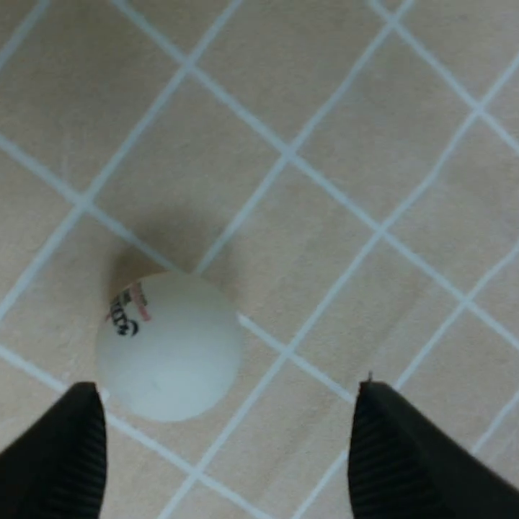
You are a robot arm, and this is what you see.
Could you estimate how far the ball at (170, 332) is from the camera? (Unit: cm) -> 15.8 cm
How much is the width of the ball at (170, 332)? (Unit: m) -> 0.037 m
